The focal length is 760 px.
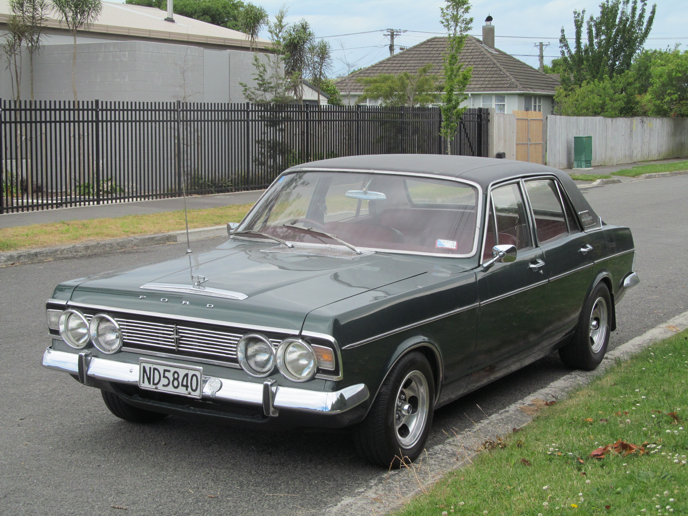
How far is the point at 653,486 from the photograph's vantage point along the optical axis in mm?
3268

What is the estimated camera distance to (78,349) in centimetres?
398

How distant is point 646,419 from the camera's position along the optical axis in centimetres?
421

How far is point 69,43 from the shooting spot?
23531 mm

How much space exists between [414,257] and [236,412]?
1.46 meters

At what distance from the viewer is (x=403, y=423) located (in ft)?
12.9

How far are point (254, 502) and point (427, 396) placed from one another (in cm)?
106

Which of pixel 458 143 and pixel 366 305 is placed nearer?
pixel 366 305

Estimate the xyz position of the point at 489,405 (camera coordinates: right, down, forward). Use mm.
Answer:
(957, 967, 5016)

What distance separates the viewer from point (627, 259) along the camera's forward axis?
622 cm

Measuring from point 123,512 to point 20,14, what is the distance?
20.9m

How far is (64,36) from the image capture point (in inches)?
954

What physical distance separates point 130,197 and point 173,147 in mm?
2042

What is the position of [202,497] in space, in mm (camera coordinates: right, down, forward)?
(-661, 1116, 3566)

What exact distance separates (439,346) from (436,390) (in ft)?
0.88

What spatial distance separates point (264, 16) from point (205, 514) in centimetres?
2517

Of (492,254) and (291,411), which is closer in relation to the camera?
(291,411)

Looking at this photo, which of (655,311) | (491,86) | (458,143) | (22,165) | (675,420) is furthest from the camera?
(491,86)

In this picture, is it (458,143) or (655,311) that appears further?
(458,143)

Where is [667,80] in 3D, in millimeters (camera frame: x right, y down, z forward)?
(16623, -9114, 39219)

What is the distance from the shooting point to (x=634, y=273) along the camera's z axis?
643 cm

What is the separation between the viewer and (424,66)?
1375 inches

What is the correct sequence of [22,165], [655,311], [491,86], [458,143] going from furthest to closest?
[491,86]
[458,143]
[22,165]
[655,311]
